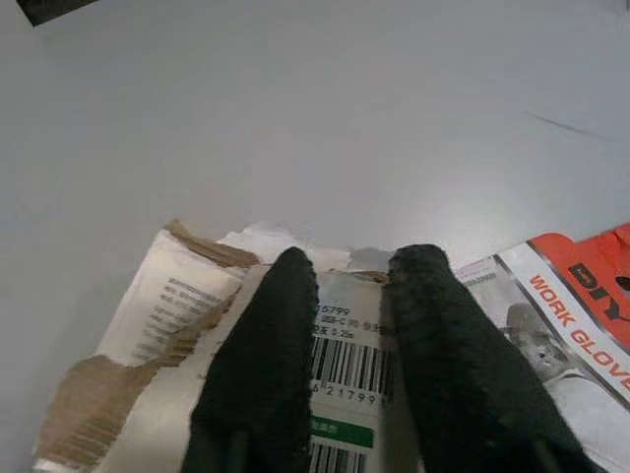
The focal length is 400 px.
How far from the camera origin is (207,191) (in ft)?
0.651

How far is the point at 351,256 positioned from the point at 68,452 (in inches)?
4.15

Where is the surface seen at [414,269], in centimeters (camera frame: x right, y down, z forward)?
(2.3, 0.8, 9.1)

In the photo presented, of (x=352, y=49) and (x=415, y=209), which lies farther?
(x=352, y=49)

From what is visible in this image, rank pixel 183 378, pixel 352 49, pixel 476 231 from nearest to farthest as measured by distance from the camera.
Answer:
1. pixel 183 378
2. pixel 476 231
3. pixel 352 49

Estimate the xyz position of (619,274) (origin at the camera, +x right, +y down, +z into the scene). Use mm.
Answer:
(97, 12, 124)

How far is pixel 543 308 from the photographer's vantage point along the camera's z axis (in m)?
0.123

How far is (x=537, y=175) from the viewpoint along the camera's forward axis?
174 mm

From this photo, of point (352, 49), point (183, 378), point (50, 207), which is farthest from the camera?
point (352, 49)

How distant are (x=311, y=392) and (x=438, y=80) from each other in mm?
209

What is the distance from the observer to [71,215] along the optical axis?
20.2cm

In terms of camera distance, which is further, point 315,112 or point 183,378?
point 315,112

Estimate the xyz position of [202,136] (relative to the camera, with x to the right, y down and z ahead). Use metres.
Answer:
(-0.064, -0.058, 0.229)

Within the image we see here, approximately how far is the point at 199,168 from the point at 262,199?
46 millimetres

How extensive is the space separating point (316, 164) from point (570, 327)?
5.04 inches

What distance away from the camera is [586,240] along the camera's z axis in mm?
134

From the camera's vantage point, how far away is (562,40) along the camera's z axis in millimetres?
244

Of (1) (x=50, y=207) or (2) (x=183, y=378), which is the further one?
(1) (x=50, y=207)

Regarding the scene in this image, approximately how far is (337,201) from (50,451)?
0.132 metres

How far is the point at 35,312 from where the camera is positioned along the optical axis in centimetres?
16.5

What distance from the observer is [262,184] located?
0.641 ft

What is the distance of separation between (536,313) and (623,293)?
0.027 meters

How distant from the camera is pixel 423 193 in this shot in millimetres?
177
